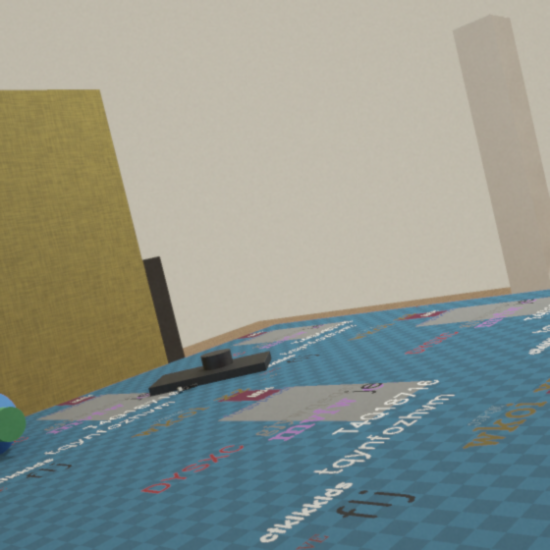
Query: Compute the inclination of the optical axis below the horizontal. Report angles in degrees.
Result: 3°
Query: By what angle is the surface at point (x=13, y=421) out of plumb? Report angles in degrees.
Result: 0°
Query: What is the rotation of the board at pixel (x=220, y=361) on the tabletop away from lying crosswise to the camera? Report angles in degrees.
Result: 4°
